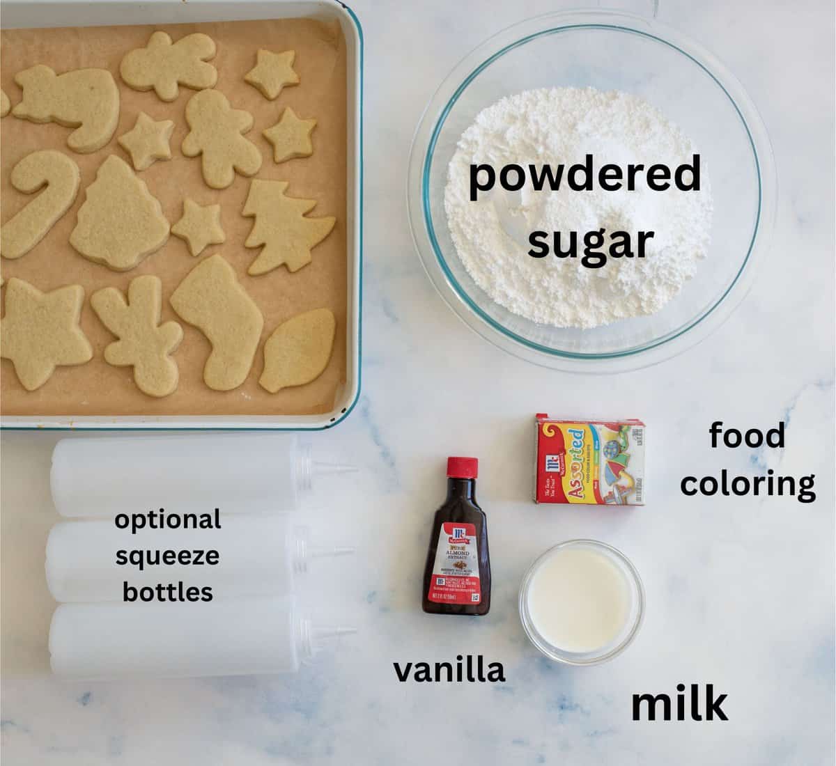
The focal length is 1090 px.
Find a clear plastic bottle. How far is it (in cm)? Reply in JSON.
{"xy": [182, 638], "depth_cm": 77.1}
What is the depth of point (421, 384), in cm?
81.4
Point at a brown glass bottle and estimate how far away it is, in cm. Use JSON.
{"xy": [458, 548], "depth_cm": 79.0}
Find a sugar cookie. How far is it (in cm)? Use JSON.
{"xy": [221, 320], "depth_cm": 79.1}
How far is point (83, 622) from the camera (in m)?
0.776
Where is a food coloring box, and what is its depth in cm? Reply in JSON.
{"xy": [589, 462], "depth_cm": 79.0}
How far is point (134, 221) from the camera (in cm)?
79.2
